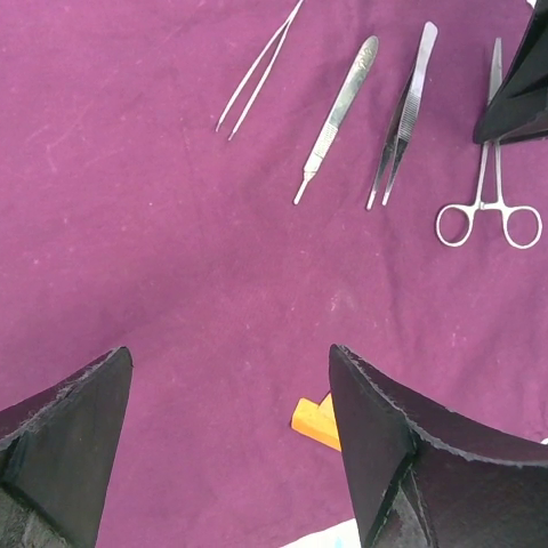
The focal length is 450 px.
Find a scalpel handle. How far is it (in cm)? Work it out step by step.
Position in the image: (339, 109)
Endpoints: (295, 204), (375, 37)
Size in the image = √((375 - 295)² + (204 - 37)²) = 185 px
Real size ≈ 12.1 cm
Depth = focal length × real size / size in the image = 450 × 12.1 / 185 = 29.4 cm
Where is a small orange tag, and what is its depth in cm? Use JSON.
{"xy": [314, 419], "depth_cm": 28.3}
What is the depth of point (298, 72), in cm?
26.9
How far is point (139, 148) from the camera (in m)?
0.24
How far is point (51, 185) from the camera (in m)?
0.23
